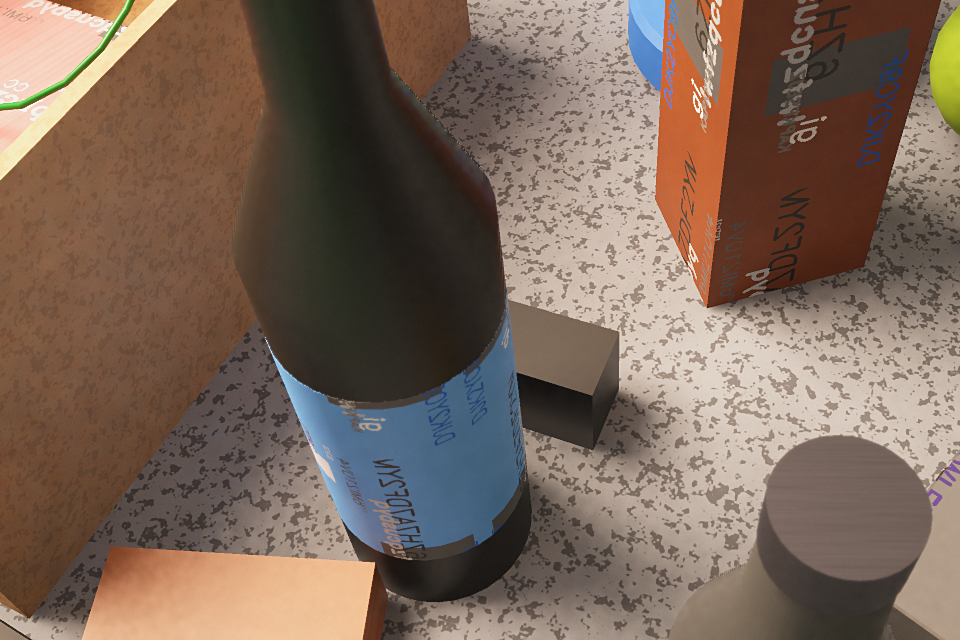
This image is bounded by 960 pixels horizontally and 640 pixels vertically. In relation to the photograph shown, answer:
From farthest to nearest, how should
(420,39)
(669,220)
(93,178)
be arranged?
(420,39) → (669,220) → (93,178)

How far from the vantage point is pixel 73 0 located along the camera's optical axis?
69.6 cm

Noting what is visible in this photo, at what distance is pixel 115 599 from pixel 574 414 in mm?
191

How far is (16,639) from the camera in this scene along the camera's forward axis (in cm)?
41.9

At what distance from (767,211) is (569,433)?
12.4 centimetres

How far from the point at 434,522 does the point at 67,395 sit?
15.3cm

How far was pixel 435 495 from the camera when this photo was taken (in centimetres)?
38.3

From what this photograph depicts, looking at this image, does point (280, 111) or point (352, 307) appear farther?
point (352, 307)

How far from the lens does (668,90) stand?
496 mm

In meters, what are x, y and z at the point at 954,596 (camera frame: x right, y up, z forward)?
(0.149, -0.087, 0.363)

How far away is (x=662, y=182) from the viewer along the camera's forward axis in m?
0.54

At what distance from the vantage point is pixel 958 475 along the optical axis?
15.23 inches

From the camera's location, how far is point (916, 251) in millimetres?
534

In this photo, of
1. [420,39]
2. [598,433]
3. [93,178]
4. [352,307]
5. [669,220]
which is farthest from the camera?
[420,39]

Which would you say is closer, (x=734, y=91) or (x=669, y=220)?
(x=734, y=91)

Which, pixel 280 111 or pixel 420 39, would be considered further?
pixel 420 39

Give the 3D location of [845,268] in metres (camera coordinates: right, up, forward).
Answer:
(0.167, 0.024, 0.528)

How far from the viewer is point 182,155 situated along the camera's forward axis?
1.485 feet

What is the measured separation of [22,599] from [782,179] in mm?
347

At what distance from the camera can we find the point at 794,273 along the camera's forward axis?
520mm

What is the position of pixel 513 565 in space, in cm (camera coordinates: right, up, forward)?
(1.3, -9.8, 46.1)

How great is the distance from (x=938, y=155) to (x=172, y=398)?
0.38 m

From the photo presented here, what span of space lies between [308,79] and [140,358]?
9.58 inches
